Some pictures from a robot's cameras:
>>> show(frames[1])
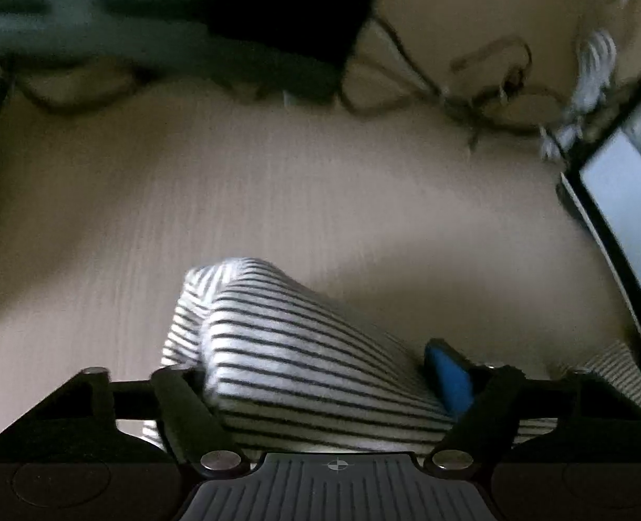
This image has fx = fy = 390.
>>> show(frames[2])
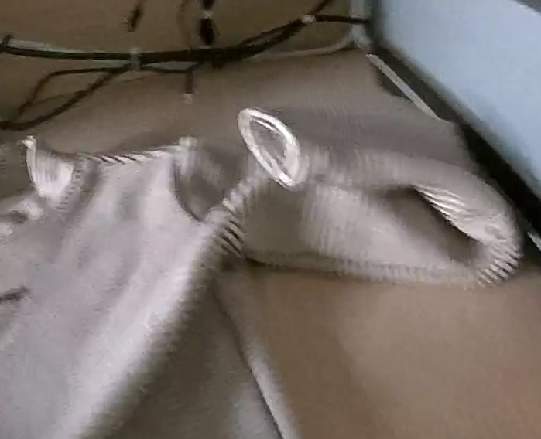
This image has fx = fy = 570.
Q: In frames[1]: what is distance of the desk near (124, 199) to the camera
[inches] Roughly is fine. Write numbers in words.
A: eight inches
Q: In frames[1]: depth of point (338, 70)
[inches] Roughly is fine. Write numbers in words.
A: six inches
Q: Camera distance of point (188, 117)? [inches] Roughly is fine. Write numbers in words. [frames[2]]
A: seventeen inches
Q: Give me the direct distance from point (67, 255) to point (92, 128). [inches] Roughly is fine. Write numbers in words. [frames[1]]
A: four inches
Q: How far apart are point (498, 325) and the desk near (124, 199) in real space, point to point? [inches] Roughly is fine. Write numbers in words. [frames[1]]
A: ten inches
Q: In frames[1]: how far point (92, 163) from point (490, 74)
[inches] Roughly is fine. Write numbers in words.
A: fifteen inches
